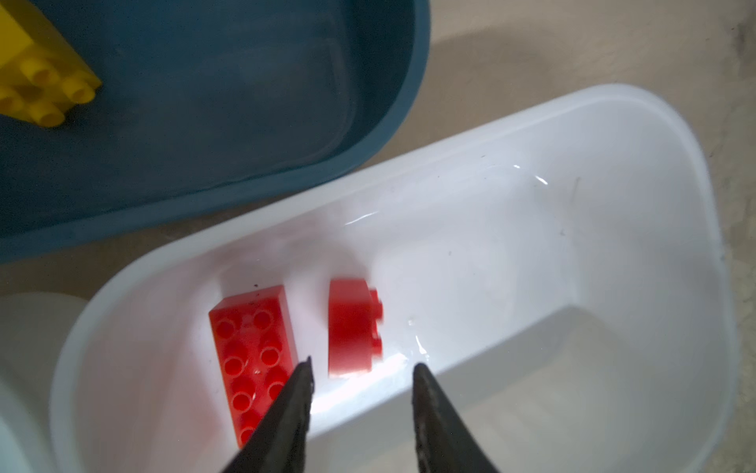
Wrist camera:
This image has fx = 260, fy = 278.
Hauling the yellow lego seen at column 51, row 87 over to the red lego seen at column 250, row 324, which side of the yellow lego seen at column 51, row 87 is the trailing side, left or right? Left
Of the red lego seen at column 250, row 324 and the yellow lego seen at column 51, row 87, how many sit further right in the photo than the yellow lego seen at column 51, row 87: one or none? One
